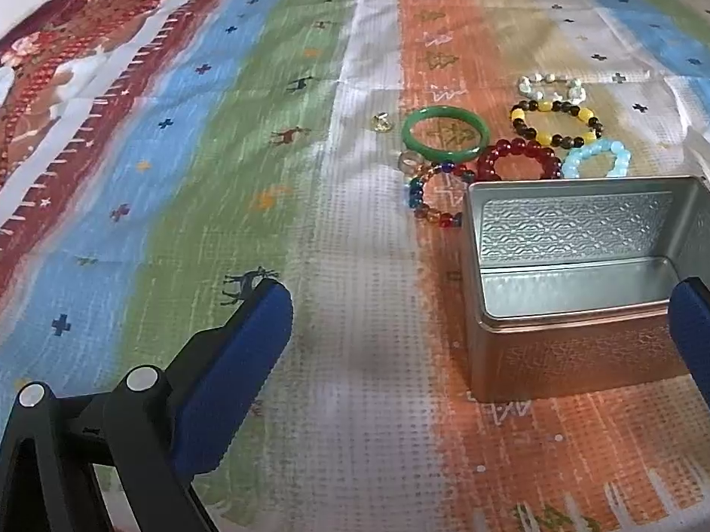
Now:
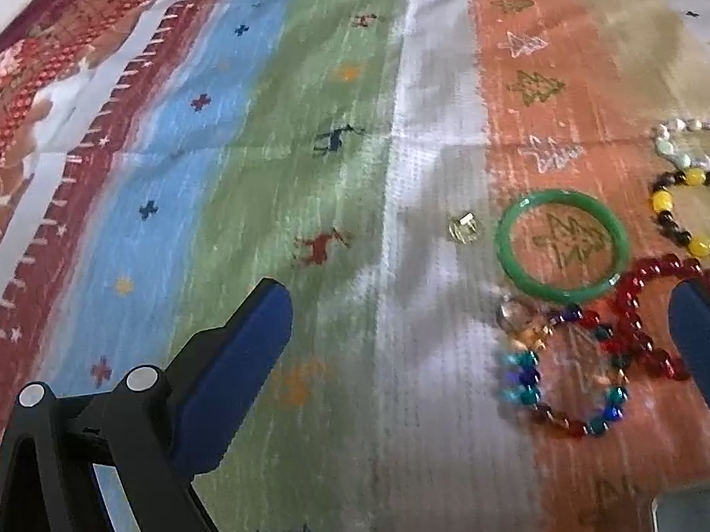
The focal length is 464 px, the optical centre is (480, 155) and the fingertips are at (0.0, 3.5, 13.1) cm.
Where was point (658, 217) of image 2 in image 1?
[513, 123]
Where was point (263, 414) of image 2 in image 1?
[242, 213]
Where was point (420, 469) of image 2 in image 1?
[340, 233]
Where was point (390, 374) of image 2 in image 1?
[327, 187]
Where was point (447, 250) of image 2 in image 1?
[369, 136]
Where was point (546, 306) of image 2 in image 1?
[431, 161]
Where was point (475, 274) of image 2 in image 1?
[387, 146]
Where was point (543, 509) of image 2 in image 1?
[421, 262]
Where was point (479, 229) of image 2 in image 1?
[391, 127]
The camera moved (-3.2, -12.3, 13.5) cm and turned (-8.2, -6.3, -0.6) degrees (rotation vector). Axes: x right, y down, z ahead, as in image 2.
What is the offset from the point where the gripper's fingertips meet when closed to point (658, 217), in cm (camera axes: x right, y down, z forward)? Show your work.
In image 1: (513, 123)
Lens distortion: small
With the camera's turn undone = (513, 123) rotated by (8.2, 6.3, 0.6) degrees = (567, 55)
Disparity in y = 55 − 217 = -162 px
Pixels from centre = 55 − 155 = -100 px
Depth = (focal length × move down − pixels from centre × move ahead) / disparity = (464 × (-12.3) − (-100) × 13.5) / (-162) = (-5707.2 − (-1350)) / (-162) = -4357.2 / (-162) = 26.9 cm
Right of the camera ≈ 10.9 cm
Down from the camera ≈ 3.8 cm
From the fingertips = (right, down, depth) − fingertips = (10.9, 3.8, 26.9) − (0.0, 3.5, 13.1) = (10.9, 0.3, 13.8) cm
Between the fingers? no
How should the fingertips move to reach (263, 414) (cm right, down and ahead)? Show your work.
In image 1: (242, 213)
Lens distortion: too large to triangulate
Depth by eye ≈ 17.2 cm
Right of the camera ≈ -10.0 cm
Down from the camera ≈ 11.9 cm
From the fingertips = (right, down, depth) − fingertips = (-10.0, 11.9, 17.2) − (0.0, 3.5, 13.1) = (-10.0, 8.4, 4.1) cm
Between the fingers? no
